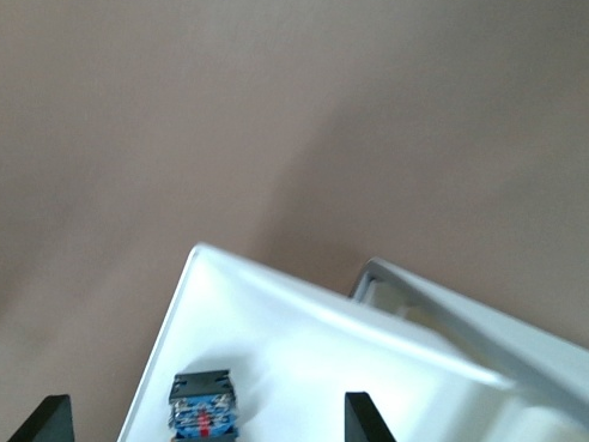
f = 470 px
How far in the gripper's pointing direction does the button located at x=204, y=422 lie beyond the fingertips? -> 7.8 cm
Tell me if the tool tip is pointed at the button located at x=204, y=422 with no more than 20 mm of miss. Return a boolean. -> false
